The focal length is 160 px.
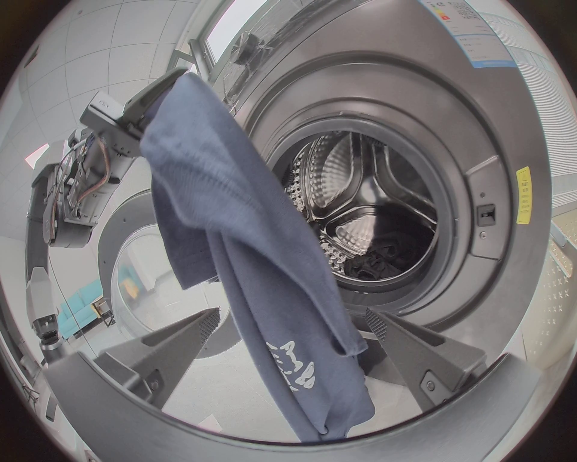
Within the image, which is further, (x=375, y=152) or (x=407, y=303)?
(x=375, y=152)

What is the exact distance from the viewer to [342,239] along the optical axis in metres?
0.55

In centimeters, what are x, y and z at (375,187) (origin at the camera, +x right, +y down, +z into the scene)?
(24.7, -12.5, 40.5)

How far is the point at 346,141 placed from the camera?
16.23 inches

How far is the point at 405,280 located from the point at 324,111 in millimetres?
289

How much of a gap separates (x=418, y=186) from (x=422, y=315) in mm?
337

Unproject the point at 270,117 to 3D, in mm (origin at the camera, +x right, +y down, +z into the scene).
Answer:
(-28, -173, 205)

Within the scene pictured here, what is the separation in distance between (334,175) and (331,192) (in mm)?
59

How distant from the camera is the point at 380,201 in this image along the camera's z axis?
1.366 ft

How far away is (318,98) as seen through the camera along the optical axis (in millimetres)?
153

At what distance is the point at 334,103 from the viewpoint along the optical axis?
0.15m

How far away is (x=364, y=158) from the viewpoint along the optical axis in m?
0.39

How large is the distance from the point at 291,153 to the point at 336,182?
30.6 cm

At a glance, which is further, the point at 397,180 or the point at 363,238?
the point at 363,238

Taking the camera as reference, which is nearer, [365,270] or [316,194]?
[365,270]

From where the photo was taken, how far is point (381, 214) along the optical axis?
0.43m

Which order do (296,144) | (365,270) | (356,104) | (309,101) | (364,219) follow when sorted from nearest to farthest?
(356,104)
(309,101)
(296,144)
(365,270)
(364,219)

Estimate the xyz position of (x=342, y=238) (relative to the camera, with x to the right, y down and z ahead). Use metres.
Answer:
(0.190, 0.027, 0.544)

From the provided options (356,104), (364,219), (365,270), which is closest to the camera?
(356,104)

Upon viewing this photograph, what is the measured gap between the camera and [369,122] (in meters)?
0.13

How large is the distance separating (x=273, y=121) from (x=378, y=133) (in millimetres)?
151

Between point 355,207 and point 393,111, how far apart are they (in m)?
0.38

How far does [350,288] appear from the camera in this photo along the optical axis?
1.033 feet
